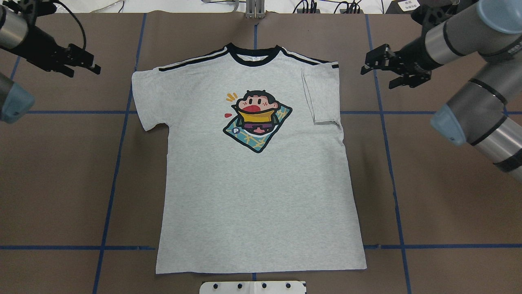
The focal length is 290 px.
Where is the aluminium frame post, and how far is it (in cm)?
(255, 9), 99.1 cm
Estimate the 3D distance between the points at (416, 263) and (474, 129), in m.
0.409
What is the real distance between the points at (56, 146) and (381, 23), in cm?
114.8
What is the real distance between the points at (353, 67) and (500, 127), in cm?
53.3
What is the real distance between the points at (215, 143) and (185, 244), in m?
0.292
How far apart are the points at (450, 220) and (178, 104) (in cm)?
86.1
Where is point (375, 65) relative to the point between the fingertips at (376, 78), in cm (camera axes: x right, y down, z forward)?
-2.9, -1.3, -6.6
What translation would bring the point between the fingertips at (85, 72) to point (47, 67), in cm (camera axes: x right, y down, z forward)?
-7.4, -0.2, -3.9
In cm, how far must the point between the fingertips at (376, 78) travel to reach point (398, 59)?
11.2
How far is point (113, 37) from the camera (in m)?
0.991
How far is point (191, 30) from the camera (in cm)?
101.6
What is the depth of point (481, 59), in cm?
98.0
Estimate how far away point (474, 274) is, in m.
0.741
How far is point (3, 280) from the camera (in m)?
0.714
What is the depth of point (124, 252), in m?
0.749
